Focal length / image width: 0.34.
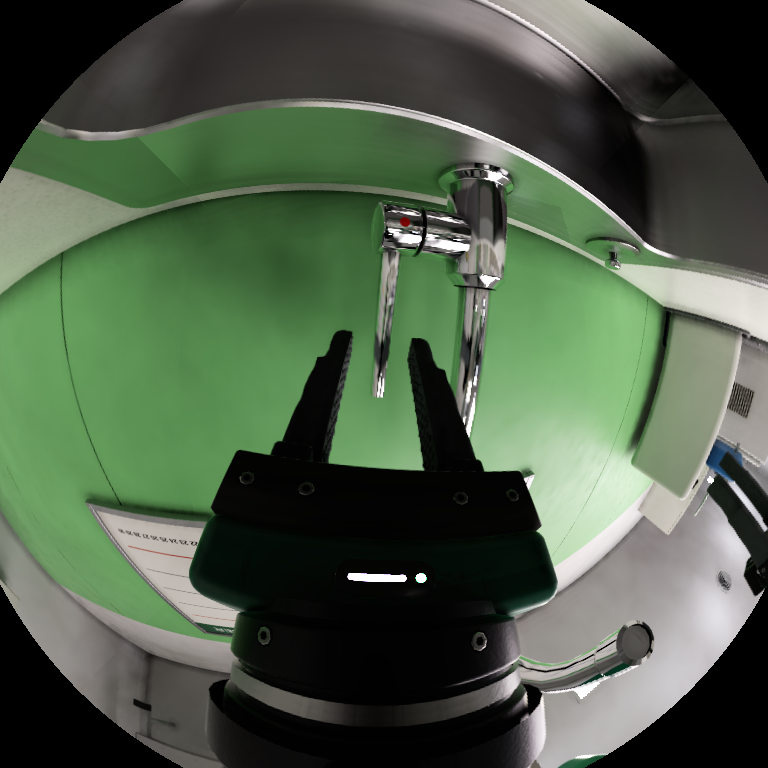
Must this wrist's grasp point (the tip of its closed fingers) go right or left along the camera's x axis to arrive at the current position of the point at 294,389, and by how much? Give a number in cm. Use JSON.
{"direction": "left", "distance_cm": 7.9}

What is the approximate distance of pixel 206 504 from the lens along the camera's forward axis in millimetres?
240

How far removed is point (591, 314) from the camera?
0.297 m

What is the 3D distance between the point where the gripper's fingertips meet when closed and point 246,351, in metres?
0.124

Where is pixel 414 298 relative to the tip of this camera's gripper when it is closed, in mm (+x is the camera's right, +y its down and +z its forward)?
(30, -53, 61)

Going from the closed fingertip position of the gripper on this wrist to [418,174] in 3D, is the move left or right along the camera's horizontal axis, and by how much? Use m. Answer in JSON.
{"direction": "right", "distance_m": 0.026}

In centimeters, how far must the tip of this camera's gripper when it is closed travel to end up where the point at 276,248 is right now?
12.4

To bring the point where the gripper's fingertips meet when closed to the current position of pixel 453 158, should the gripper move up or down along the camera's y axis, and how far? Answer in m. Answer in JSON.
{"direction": "up", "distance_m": 0.111}

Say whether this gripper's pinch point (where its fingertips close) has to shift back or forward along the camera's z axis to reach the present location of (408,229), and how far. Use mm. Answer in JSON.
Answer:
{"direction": "back", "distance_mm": 42}

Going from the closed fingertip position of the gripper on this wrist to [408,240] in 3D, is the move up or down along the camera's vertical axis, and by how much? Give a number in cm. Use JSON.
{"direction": "up", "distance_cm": 5.5}

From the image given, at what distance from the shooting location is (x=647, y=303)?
346mm

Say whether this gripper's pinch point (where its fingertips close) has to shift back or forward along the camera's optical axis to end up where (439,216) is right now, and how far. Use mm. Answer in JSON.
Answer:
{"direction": "back", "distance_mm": 40}

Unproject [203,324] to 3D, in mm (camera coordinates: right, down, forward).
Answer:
(-157, -52, 186)

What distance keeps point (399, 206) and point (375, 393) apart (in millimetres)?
114

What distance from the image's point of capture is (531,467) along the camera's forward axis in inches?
14.23

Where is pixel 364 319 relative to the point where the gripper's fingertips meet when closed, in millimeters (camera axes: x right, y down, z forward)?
(-15, -32, 56)

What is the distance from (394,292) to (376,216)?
0.160ft

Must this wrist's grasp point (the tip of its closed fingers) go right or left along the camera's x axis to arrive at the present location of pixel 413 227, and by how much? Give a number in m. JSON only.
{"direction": "right", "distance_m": 0.018}

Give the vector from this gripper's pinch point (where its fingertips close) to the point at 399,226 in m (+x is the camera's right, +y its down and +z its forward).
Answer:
(0.010, -0.060, -0.044)
